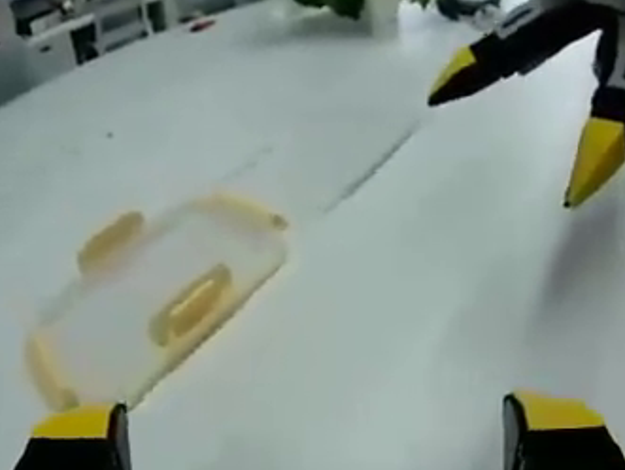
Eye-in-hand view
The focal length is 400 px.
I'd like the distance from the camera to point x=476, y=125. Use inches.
It's about 15.8 in away.
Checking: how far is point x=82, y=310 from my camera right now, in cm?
Maybe 24.4 cm.
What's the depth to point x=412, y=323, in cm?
I'd say 22.2 cm.
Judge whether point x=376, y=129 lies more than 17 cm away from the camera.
yes
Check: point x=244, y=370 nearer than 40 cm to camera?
yes
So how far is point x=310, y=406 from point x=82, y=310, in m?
They're about 0.172 m apart.
